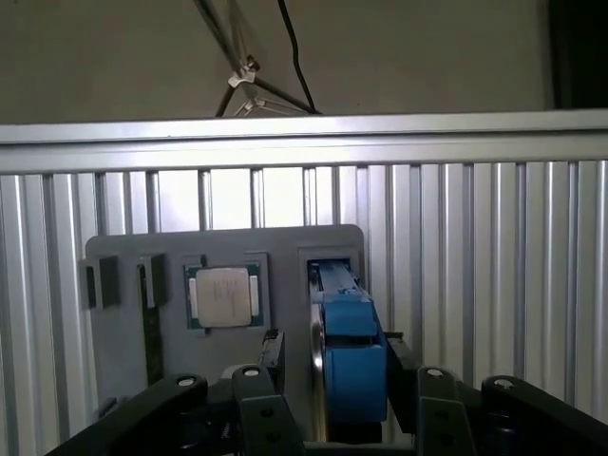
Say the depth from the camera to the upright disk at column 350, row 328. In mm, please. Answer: Approx. 133 millimetres.
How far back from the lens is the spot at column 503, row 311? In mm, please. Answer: Approx. 285 millimetres.
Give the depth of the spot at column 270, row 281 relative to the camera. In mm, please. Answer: Approx. 274 millimetres.
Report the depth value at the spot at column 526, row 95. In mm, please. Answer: Approx. 1045 millimetres.
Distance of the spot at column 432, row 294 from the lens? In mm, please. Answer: Approx. 284 millimetres.
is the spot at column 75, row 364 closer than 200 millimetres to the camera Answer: No.
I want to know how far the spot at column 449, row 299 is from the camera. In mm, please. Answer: Approx. 284 millimetres.
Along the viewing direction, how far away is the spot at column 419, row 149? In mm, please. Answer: Approx. 280 millimetres.
